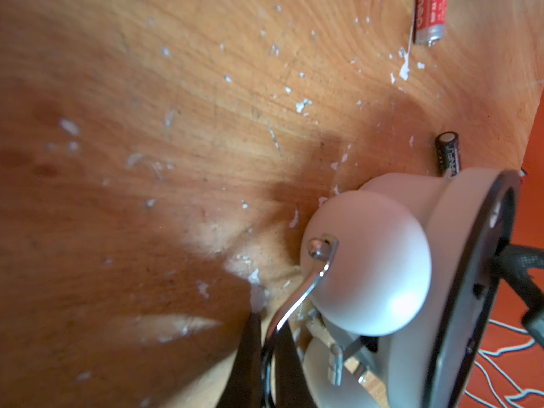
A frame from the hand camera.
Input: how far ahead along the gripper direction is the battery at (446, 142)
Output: 0.106 m
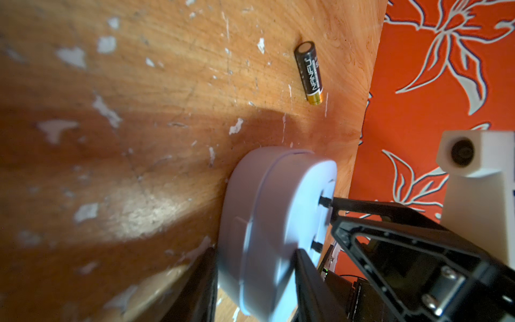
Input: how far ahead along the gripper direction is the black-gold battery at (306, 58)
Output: 0.079 m
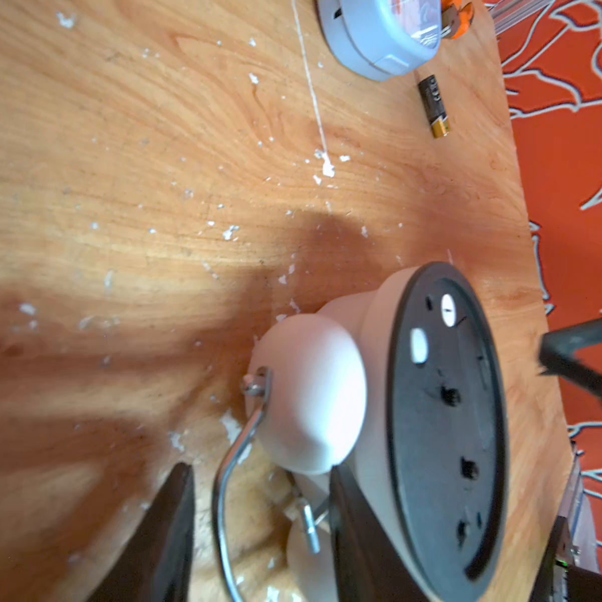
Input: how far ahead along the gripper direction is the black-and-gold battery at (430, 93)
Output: 0.277 m
